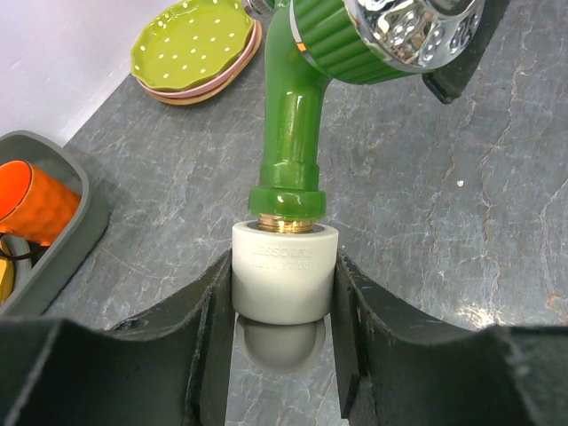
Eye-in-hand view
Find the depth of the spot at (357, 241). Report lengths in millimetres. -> 359 mm
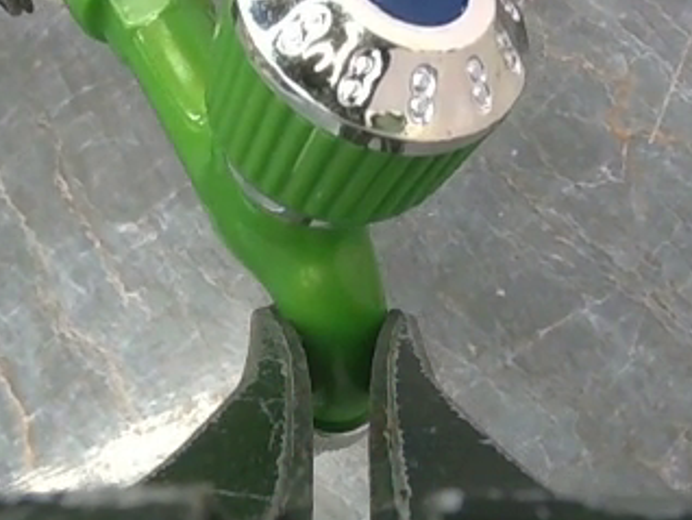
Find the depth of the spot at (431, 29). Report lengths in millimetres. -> 96 mm
